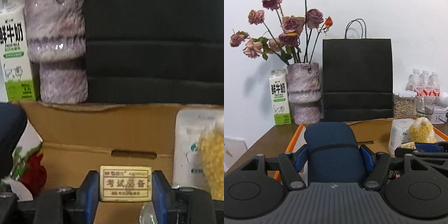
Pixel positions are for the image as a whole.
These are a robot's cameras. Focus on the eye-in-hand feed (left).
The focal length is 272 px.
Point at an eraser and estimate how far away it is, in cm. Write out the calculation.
Position in the image: (125, 183)
Endpoints: (125, 202), (126, 166)
Span in pixels = sqrt((126 - 125)^2 + (202 - 166)^2) = 36 px
True span: about 1.8 cm
Depth = focal length * true span / span in pixels = 272 * 1.8 / 36 = 13.6 cm
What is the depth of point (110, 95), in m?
0.48
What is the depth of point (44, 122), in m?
0.36
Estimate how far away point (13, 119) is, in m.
0.19
